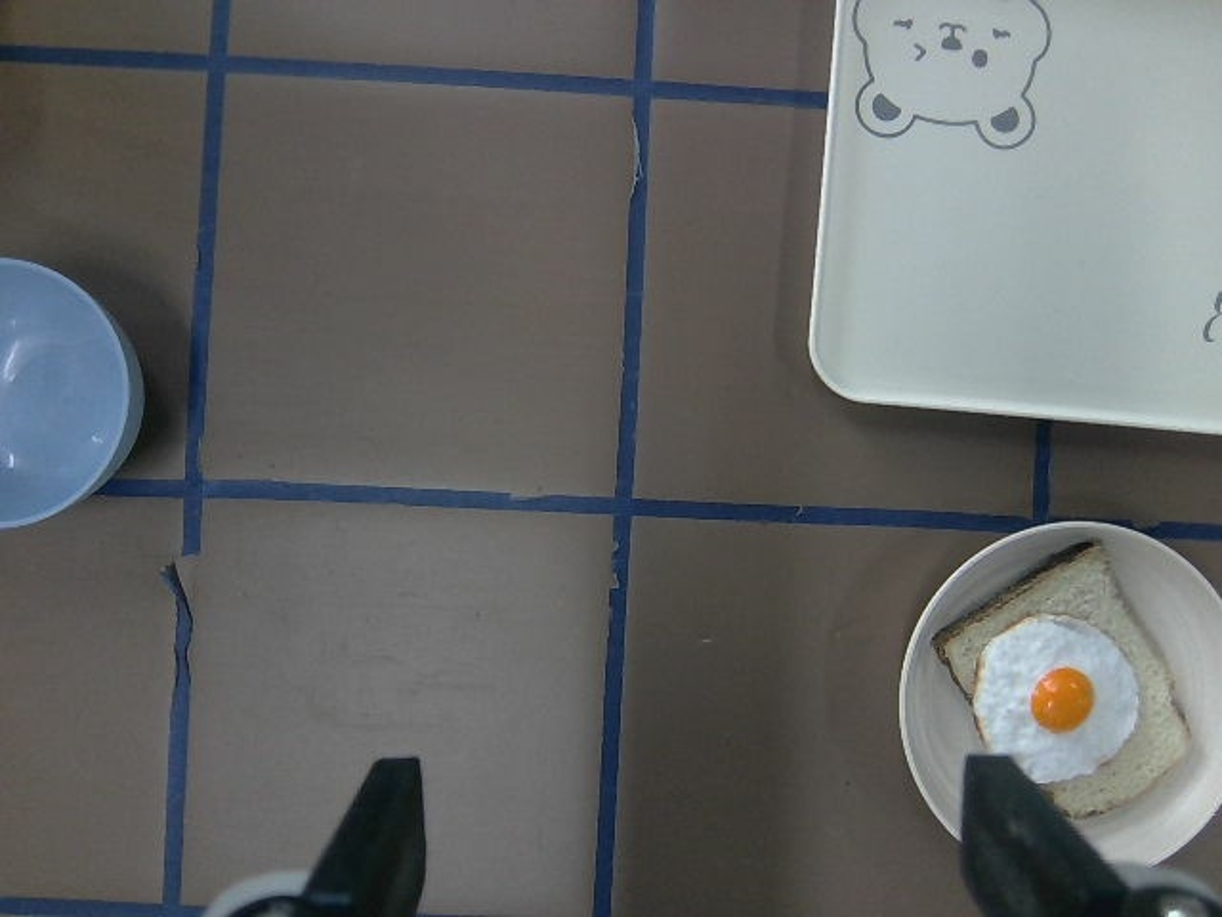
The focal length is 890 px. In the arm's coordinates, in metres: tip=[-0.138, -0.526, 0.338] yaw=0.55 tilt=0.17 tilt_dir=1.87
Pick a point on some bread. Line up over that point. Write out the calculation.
Bread: at (1075, 583)
Spot straight below the gripper: (618, 595)
Error right in the picture ≈ 0.252 m
Error up in the picture ≈ 0.003 m
Picture right, in the arm's axes = (cos(yaw), sin(yaw)) = (cos(0.55), sin(0.55)) = (0.853, 0.523)
Picture up, in the arm's axes = (-sin(yaw), cos(yaw)) = (-0.523, 0.853)
Move = error right · picture right + error up · picture up = 0.252 · (0.853, 0.523) + 0.003 · (-0.523, 0.853) = (0.213, 0.134) m
Target = tip + move = (-0.138, -0.526) + (0.213, 0.134) = (0.075, -0.392) m
Distance to move = √(0.213² + 0.134²) = 0.252 m
Lined up to begin with (within 0.02 m)? 0.252 ≥ 0.02, so no
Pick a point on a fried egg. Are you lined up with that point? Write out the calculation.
Fried egg: at (1054, 702)
Spot straight below the gripper: (618, 595)
Error right in the picture ≈ 0.231 m
Error up in the picture ≈ -0.059 m
Picture right, in the arm's axes = (cos(yaw), sin(yaw)) = (cos(0.55), sin(0.55)) = (0.853, 0.523)
Picture up, in the arm's axes = (-sin(yaw), cos(yaw)) = (-0.523, 0.853)
Move = error right · picture right + error up · picture up = 0.231 · (0.853, 0.523) + (-0.059) · (-0.523, 0.853) = (0.228, 0.070) m
Target = tip + move = (-0.138, -0.526) + (0.228, 0.070) = (0.090, -0.456) m
Distance to move = √(0.228² + 0.070²) = 0.239 m
Lined up (within 0.02 m)? 0.239 ≥ 0.02, so no
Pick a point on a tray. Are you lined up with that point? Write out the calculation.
Tray: at (1020, 256)
Spot straight below the gripper: (618, 595)
Error right in the picture ≈ 0.234 m
Error up in the picture ≈ 0.188 m
Picture right, in the arm's axes = (cos(yaw), sin(yaw)) = (cos(0.55), sin(0.55)) = (0.853, 0.523)
Picture up, in the arm's axes = (-sin(yaw), cos(yaw)) = (-0.523, 0.853)
Move = error right · picture right + error up · picture up = 0.234 · (0.853, 0.523) + 0.188 · (-0.523, 0.853) = (0.101, 0.283) m
Target = tip + move = (-0.138, -0.526) + (0.101, 0.283) = (-0.037, -0.243) m
Distance to move = √(0.101² + 0.283²) = 0.300 m
Lined up (within 0.02 m)? 0.300 ≥ 0.02, so no
